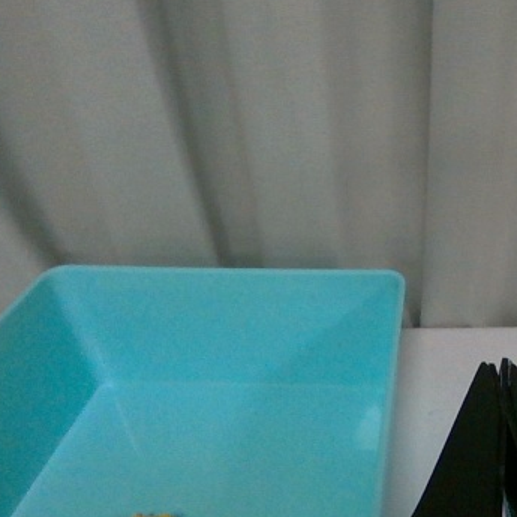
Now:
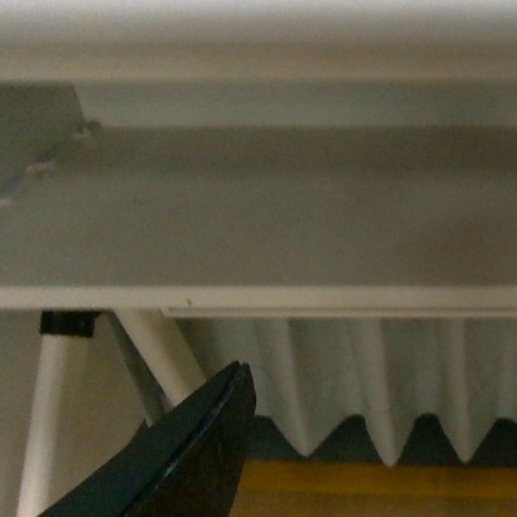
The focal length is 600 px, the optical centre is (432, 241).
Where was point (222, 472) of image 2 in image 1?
on the gripper
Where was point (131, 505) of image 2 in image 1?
on the gripper
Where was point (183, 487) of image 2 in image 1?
on the gripper
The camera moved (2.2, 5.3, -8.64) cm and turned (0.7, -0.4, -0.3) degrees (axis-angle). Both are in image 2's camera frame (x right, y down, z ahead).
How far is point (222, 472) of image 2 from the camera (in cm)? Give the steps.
Same point in image 1: it moves with the camera, so can't triangulate
Depth by eye ≈ 8.7 cm
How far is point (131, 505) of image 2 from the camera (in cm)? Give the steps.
Same point in image 1: it moves with the camera, so can't triangulate
Depth by eye ≈ 6.8 cm
